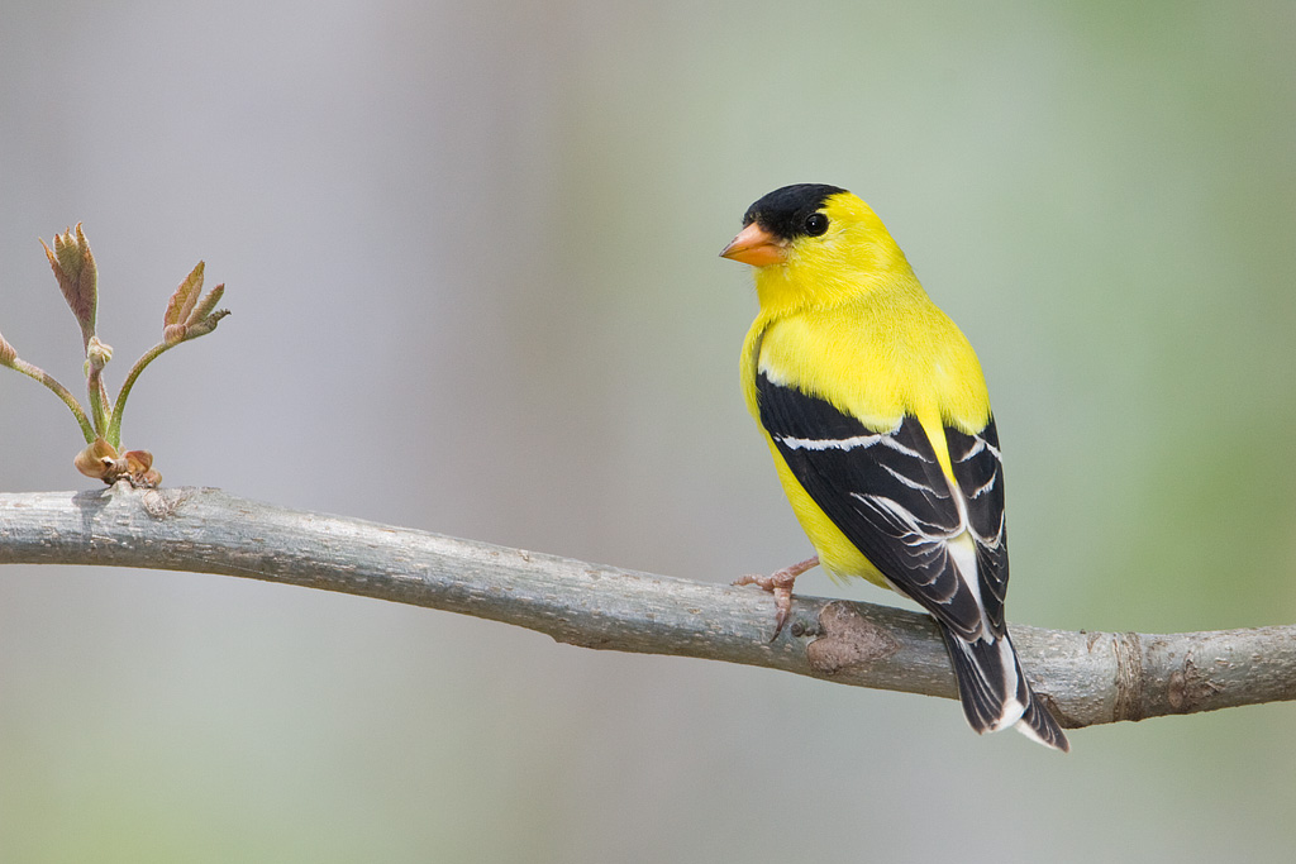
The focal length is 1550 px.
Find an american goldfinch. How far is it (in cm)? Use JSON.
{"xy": [880, 437], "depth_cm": 29.8}
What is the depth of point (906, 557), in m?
0.279
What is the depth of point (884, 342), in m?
0.319
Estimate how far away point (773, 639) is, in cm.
25.8
